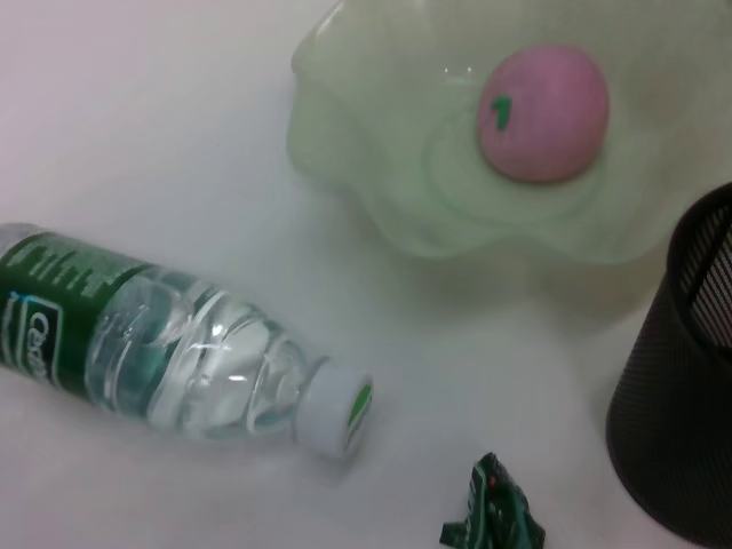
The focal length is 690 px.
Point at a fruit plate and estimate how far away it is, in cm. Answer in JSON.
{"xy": [392, 73], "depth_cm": 37.6}
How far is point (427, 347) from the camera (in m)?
0.301
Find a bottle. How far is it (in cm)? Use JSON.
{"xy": [145, 340], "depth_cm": 24.9}
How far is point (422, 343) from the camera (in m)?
0.301
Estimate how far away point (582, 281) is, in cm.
31.4
